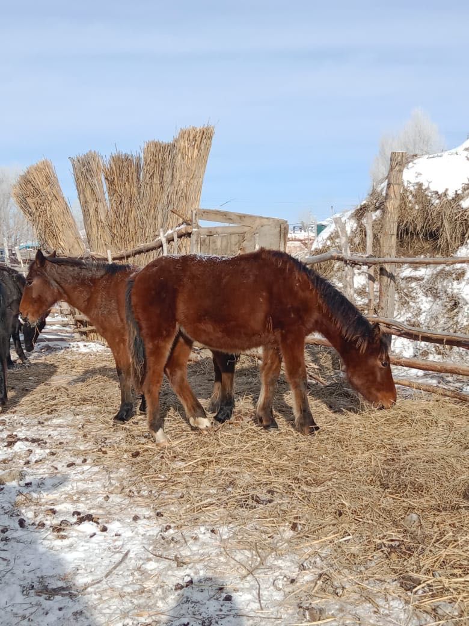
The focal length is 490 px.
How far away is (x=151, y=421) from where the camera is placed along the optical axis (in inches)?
183

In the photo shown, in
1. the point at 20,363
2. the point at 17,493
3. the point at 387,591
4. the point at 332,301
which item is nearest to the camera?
the point at 387,591

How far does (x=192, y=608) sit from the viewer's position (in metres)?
2.36

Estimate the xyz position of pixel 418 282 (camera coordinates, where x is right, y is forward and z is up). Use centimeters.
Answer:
(381, 1012, 64)

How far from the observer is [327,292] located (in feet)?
15.2

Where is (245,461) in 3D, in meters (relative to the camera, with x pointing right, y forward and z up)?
(0.09, 4.04, -1.23)

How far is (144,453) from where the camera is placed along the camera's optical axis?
4.38m

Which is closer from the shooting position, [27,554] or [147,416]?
[27,554]

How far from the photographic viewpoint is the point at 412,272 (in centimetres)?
1032

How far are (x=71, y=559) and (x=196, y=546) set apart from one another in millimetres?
716

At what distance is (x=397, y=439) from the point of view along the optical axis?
4367 millimetres

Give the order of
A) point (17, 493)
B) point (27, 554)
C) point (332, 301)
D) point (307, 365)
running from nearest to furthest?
1. point (27, 554)
2. point (17, 493)
3. point (332, 301)
4. point (307, 365)

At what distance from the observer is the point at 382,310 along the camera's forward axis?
6.34 m

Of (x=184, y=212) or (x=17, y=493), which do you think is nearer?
(x=17, y=493)

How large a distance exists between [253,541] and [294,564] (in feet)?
1.02

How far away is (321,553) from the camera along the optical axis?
274cm

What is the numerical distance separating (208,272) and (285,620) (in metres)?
3.14

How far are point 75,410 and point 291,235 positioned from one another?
33.0 meters

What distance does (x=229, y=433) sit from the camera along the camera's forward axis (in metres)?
4.73

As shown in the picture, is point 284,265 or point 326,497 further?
point 284,265

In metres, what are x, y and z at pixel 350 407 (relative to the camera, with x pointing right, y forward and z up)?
(1.31, 5.48, -1.06)

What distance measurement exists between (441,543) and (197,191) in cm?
839

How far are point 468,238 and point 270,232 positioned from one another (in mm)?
4268
